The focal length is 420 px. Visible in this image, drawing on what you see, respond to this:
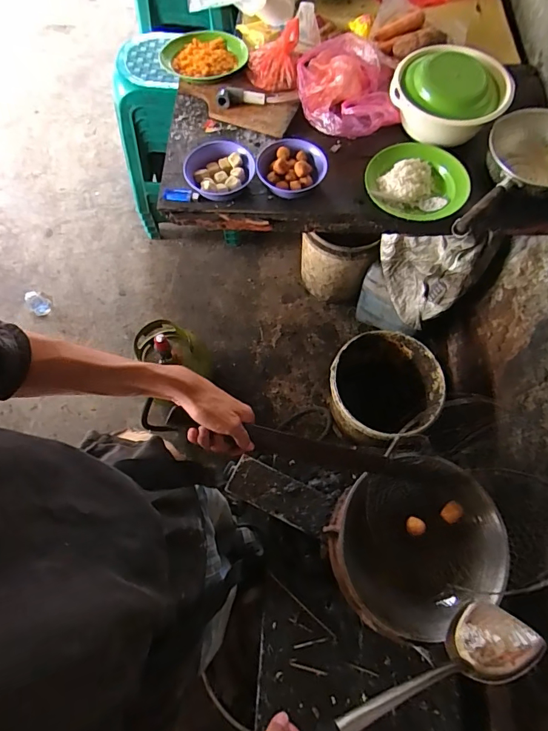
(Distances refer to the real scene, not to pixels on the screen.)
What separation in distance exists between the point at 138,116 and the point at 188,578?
1340 millimetres

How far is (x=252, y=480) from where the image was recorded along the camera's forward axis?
34.15 inches

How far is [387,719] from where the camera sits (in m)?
0.80

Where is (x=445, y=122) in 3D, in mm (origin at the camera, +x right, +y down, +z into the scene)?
(369, -522, 899)

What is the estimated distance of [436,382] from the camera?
3.963 ft

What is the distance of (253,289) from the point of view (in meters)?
1.71

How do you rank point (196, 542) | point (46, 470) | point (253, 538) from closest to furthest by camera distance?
point (46, 470) → point (196, 542) → point (253, 538)

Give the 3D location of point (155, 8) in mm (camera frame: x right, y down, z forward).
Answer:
(-457, -1375, 1614)

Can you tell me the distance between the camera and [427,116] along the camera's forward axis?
910mm

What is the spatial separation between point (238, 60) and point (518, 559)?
4.019 feet

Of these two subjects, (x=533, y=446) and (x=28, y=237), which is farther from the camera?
(x=28, y=237)

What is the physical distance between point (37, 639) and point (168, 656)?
0.728 feet

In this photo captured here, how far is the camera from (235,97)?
3.280 ft

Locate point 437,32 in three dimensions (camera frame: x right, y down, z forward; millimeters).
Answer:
(416, -848, 1067)

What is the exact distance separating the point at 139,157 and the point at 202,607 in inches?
56.26

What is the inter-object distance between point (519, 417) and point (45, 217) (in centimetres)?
196.1

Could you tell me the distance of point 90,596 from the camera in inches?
11.11

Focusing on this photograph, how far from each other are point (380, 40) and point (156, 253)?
1084mm

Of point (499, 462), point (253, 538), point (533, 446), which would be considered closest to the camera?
point (533, 446)

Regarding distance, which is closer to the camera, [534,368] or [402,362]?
[534,368]

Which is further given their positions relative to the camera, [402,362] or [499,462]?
[402,362]

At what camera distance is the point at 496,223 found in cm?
94.0

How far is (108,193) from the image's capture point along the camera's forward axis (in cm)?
188.8
